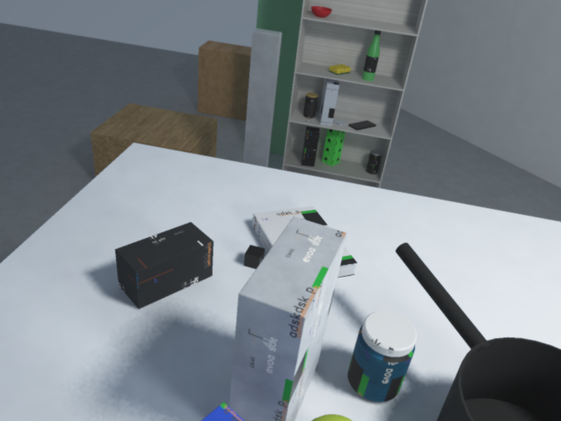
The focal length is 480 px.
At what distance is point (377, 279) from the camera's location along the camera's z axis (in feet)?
2.734

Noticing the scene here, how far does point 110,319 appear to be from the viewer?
69.0cm

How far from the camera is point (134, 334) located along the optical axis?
0.672 m

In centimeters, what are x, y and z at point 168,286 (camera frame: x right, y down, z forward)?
(-17.1, 11.6, 73.2)

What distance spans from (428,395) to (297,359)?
285 mm

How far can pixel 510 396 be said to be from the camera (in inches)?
24.92

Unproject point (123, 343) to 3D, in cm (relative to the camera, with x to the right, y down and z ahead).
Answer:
(-21.6, 18.3, 65.7)

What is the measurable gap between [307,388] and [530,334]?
388mm

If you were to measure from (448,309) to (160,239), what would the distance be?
0.428 m

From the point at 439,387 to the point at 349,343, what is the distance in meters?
0.133

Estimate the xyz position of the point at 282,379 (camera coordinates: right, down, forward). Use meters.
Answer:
(0.001, 0.167, 0.471)

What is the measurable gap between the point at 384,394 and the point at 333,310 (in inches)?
6.81

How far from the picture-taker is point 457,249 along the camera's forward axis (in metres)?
0.937

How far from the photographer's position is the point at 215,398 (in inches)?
23.66

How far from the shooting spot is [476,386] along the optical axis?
2.045ft

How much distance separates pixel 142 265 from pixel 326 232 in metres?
0.297

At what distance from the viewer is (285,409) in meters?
0.492

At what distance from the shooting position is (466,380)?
1.983 ft
